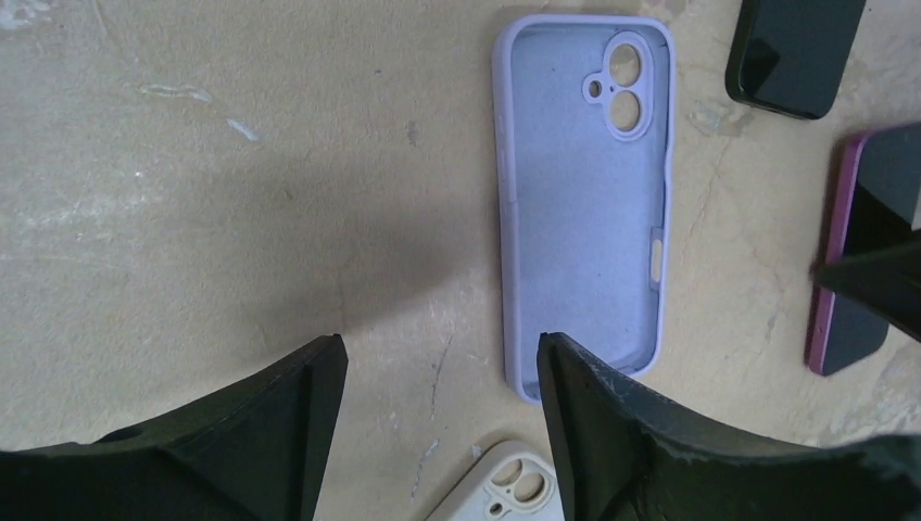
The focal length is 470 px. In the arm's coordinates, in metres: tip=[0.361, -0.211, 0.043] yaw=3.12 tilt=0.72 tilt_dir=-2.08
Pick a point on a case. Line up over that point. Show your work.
Case: at (583, 168)
Where the gripper would land: (414, 314)
Offset right in the image ≈ 0.070 m
Offset up in the image ≈ 0.055 m
Image right, in the arm's axes = (cos(yaw), sin(yaw)) = (cos(3.12), sin(3.12)) = (-1.000, 0.022)
Image up, in the arm's axes = (-sin(yaw), cos(yaw)) = (-0.022, -1.000)
Move = offset right × image right + offset up × image up = 0.070 × (-1.000, 0.022) + 0.055 × (-0.022, -1.000) = (-0.071, -0.053) m
Target = tip + move = (0.361, -0.211) + (-0.071, -0.053) = (0.290, -0.264) m
Length of the move = √((-0.071)² + (-0.053)²) = 0.089 m
Lined up before moving (within 0.02 m)? 0.089 ≥ 0.02, so no
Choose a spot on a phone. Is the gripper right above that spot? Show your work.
Phone: at (794, 33)
Where the gripper would land: (414, 314)
Offset right in the image ≈ 0.179 m
Offset up in the image ≈ 0.116 m
Image right, in the arm's axes = (cos(yaw), sin(yaw)) = (cos(3.12), sin(3.12)) = (-1.000, 0.022)
Image up, in the arm's axes = (-sin(yaw), cos(yaw)) = (-0.022, -1.000)
Move = offset right × image right + offset up × image up = 0.179 × (-1.000, 0.022) + 0.116 × (-0.022, -1.000) = (-0.182, -0.112) m
Target = tip + move = (0.361, -0.211) + (-0.182, -0.112) = (0.179, -0.323) m
Length of the move = √((-0.182)² + (-0.112)²) = 0.214 m
Lined up (within 0.02 m)? 0.214 ≥ 0.02, so no
